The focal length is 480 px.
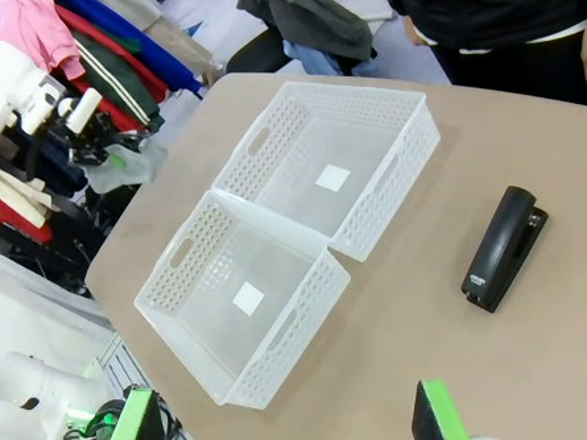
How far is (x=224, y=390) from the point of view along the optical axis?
0.530 metres

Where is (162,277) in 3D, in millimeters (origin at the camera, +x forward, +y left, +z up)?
(714, 201, -87)

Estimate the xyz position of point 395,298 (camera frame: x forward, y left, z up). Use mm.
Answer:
(514, -112, -85)

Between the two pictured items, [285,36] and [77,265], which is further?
[77,265]

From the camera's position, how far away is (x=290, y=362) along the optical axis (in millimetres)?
543

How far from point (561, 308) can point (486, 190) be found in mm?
168

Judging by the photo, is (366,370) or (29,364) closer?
(366,370)

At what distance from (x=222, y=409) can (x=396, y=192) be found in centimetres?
35.1

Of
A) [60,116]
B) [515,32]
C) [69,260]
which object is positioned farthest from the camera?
[69,260]

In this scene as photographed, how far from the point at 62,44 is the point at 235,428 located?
1674mm

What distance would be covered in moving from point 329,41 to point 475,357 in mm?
1944

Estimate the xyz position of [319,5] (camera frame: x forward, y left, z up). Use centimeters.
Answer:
(200.2, -12.1, 96.1)

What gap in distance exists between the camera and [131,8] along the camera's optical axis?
2.730 metres

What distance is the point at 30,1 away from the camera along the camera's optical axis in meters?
1.613

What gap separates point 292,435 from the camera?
19.56 inches

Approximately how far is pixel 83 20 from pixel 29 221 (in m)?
0.942

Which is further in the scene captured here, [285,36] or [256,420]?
[285,36]

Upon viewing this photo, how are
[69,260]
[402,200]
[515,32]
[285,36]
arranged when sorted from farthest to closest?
[69,260], [285,36], [515,32], [402,200]

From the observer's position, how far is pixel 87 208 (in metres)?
3.560

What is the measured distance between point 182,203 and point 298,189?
303 millimetres

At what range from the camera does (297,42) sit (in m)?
2.099

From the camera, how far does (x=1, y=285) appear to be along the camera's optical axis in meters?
1.818

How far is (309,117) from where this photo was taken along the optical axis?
781 mm
